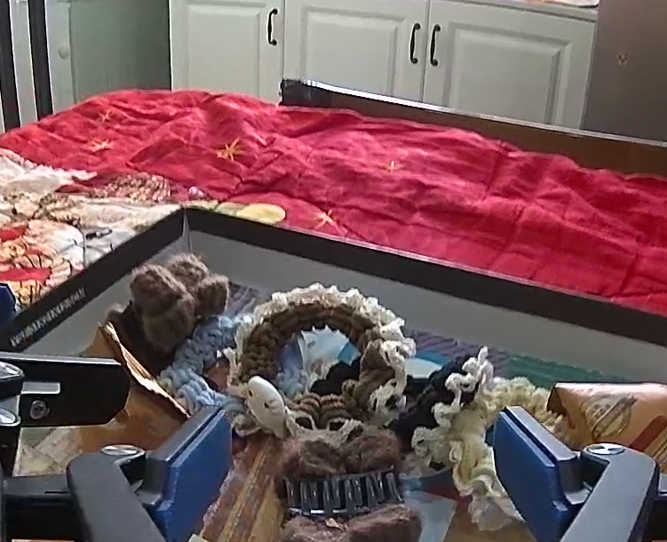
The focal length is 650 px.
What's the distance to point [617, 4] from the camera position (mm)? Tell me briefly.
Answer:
The distance from the camera to point [617, 4] is 1137 millimeters.
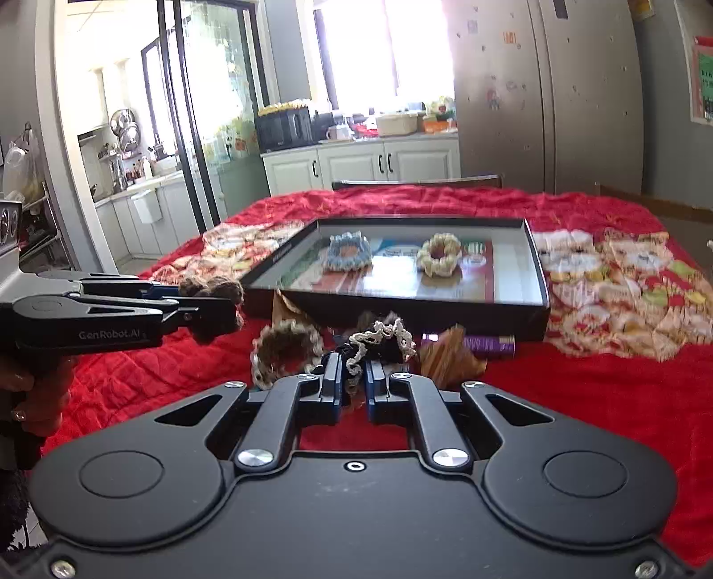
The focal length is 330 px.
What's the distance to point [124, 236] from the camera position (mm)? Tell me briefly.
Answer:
The distance from the camera to point [124, 236] is 3137 millimeters.
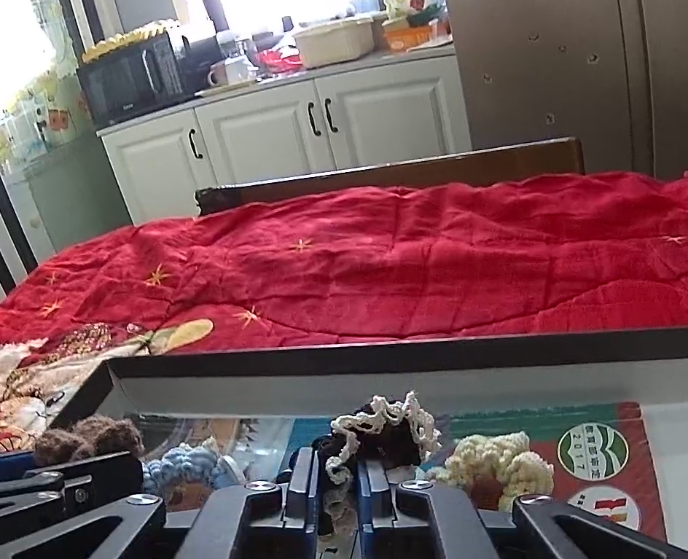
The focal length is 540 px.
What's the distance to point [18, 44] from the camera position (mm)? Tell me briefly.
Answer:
The distance from the camera to point [18, 44] is 1713 millimeters.
